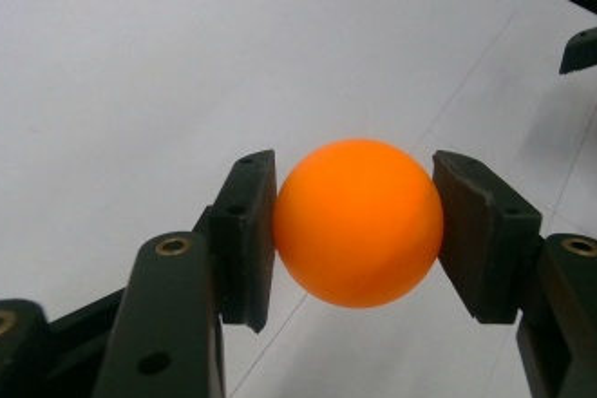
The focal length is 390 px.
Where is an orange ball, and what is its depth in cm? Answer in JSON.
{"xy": [357, 212], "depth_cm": 8.6}
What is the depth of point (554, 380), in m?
0.070
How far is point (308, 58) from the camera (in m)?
0.265
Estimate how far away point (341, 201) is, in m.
0.087
